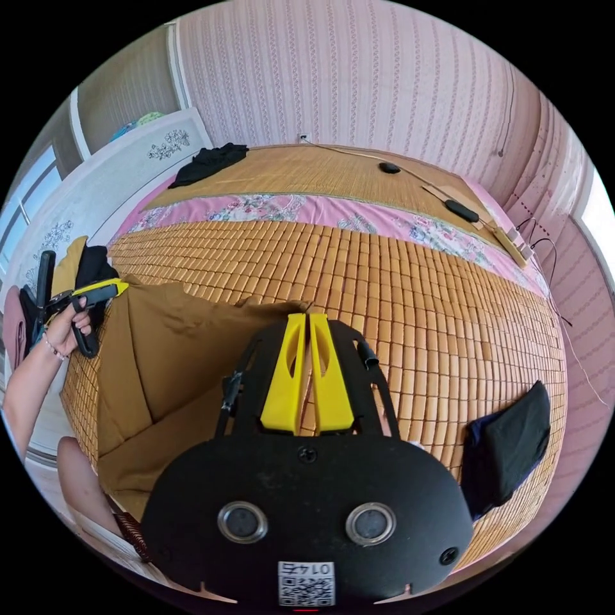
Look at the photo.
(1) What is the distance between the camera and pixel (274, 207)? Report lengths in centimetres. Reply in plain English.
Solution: The camera is 53.3 centimetres from pixel (274, 207).
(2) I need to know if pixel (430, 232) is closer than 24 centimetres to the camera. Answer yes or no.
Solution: no
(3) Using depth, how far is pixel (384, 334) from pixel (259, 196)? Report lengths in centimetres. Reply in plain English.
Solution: roughly 63.5 centimetres
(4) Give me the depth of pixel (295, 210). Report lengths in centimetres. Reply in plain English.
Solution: I'd say 51.6 centimetres.
